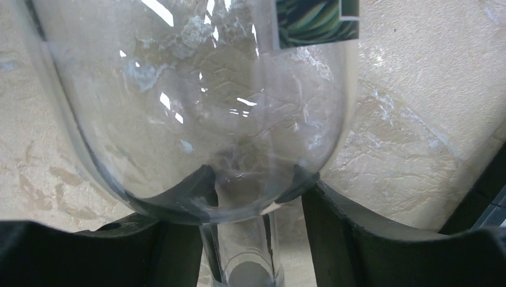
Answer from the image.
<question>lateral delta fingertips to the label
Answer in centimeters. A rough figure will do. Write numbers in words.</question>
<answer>three centimetres to the right</answer>
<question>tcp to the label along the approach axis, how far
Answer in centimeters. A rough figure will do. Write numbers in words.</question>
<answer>four centimetres</answer>
